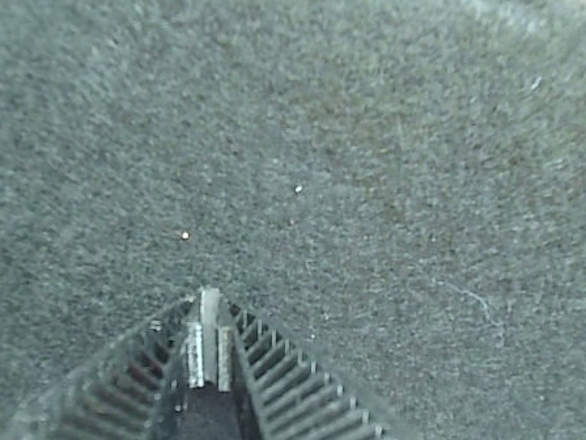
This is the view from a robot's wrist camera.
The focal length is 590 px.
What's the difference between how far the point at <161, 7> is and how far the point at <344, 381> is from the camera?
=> I'd say 43 mm.
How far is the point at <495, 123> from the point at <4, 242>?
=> My estimate is 128 mm.
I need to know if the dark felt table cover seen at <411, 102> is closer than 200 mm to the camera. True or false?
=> true
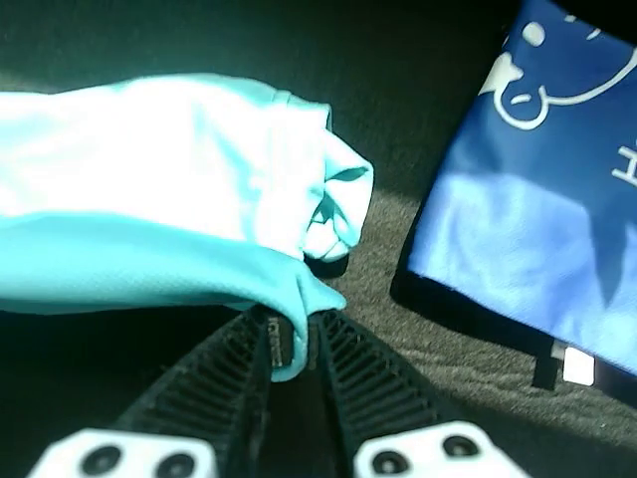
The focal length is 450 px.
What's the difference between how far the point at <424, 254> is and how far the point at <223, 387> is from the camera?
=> I'd say 107 mm.
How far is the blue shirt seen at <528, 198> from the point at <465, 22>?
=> My estimate is 103 mm.
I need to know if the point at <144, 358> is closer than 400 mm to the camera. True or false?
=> true
